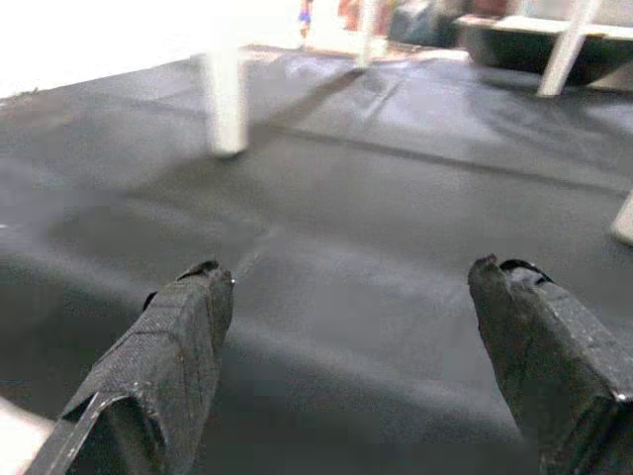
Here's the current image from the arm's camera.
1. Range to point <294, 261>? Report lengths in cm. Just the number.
19.6
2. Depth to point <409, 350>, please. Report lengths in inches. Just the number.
5.9
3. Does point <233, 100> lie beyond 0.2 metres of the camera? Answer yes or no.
Yes.
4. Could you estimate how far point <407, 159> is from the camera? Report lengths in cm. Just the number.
32.0
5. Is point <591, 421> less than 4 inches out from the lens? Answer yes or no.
Yes.
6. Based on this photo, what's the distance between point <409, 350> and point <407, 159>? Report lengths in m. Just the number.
0.202
